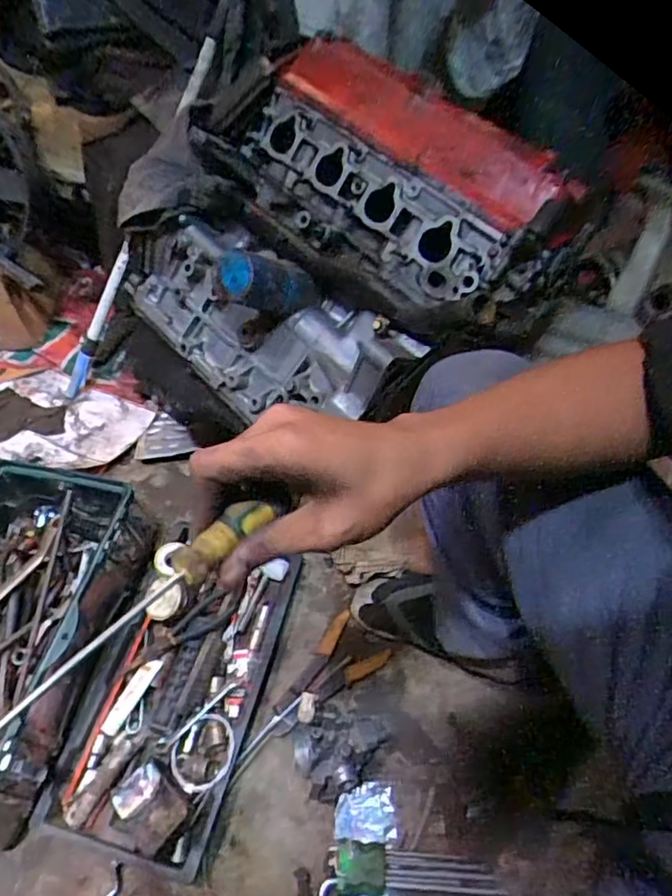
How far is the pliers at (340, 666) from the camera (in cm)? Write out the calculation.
Edges: (356, 623), (278, 723)
Real size parallel to the image plane ≈ 17.6 cm
Apparent size = √((356 − 278)² + (723 − 623)²) = 127 px
Focal length ≈ 590 px
Depth = focal length × real size ÷ apparent size = 590 × 17.6 ÷ 127 = 81.8 cm
